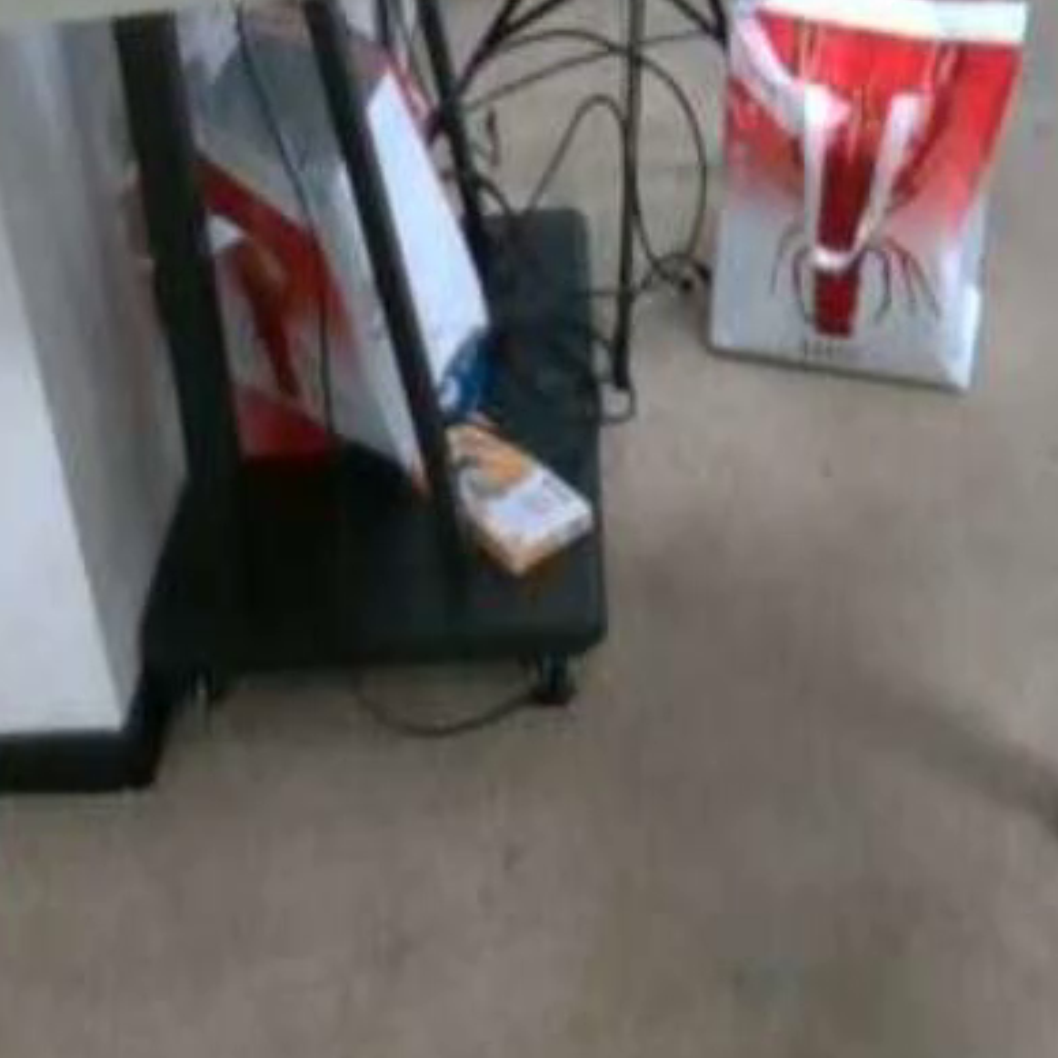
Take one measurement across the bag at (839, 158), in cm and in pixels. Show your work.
Physical size ≈ 26.4 cm
Edge pixels: (726, 141), (985, 181)
Apparent size = √((985 − 726)² + (181 − 141)²) = 262 px
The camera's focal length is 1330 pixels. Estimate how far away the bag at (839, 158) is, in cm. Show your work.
Depth = focal length × physical size / apparent size = 1330 × 26.4 / 262 = 134.0 cm
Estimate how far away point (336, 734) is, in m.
1.193
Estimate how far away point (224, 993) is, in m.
1.019
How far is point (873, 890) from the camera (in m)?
1.022
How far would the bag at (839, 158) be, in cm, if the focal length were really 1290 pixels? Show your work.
Depth = focal length × physical size / apparent size = 1290 × 26.4 / 262 = 130.0 cm
